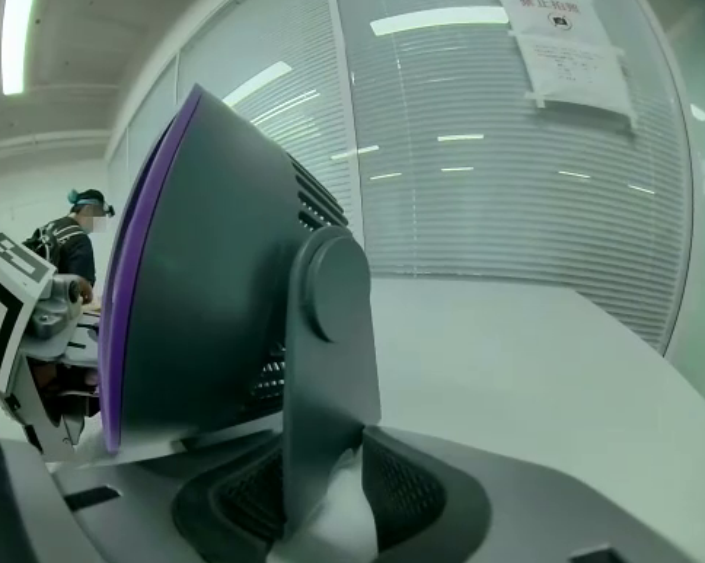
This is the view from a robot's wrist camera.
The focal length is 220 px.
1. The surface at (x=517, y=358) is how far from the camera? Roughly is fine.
212 millimeters
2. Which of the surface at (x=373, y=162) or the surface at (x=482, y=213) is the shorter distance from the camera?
The surface at (x=482, y=213)
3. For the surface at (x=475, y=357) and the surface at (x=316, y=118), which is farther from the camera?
The surface at (x=316, y=118)
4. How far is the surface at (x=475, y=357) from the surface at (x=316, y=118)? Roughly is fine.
833 millimeters
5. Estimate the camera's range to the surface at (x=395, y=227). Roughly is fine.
668 millimeters
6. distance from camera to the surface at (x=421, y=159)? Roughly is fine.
598 millimeters
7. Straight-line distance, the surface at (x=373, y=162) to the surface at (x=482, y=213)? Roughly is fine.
345 millimeters
